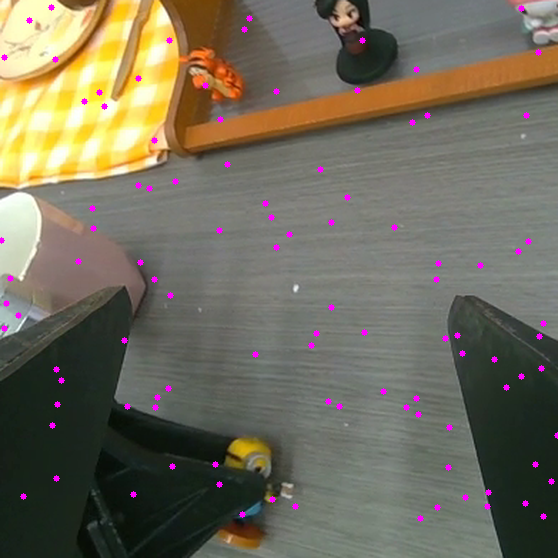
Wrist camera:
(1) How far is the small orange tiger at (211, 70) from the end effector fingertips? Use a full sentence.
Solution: The straight-line distance between the gripper tips and the small orange tiger at (211, 70) is 31.5 cm.
